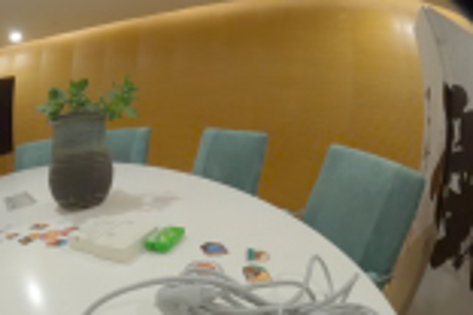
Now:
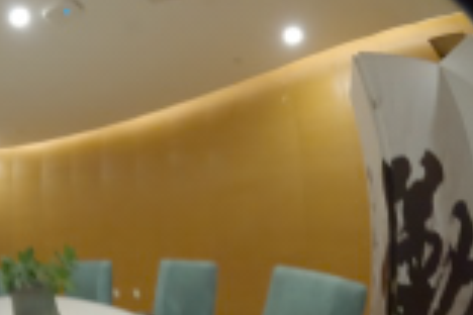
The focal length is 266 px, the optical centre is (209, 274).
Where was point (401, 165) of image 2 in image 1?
[460, 93]
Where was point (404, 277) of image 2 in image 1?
[456, 185]
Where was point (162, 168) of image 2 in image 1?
[205, 54]
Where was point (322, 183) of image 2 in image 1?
[373, 95]
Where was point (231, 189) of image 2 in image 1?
[278, 81]
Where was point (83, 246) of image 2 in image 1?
[111, 125]
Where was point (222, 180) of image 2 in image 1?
[269, 71]
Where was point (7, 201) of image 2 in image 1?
[34, 87]
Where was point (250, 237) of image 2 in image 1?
[291, 129]
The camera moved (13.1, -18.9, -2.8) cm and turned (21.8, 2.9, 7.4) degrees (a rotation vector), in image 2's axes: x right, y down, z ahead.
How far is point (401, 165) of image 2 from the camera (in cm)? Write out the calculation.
Same point in image 1: (460, 93)
Lens distortion: too large to triangulate
Depth ≈ 64.2 cm
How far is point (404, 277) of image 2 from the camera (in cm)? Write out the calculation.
Same point in image 1: (456, 185)
Lens distortion: too large to triangulate
Depth ≈ 71.8 cm
